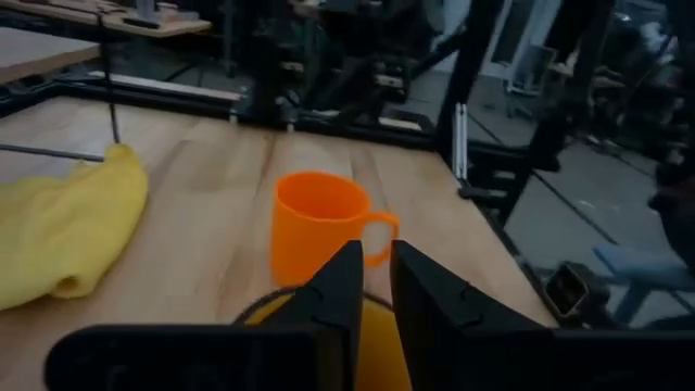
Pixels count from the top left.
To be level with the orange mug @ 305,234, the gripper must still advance 16.2 centimeters.
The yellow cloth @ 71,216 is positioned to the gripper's left.
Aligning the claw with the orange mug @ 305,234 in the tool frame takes 4.7 centimeters left and 6.9 centimeters down.
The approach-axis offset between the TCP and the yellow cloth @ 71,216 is 19.1 centimeters.
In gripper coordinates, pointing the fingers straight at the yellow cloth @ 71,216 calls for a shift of 26.1 centimeters left and 6.6 centimeters down.
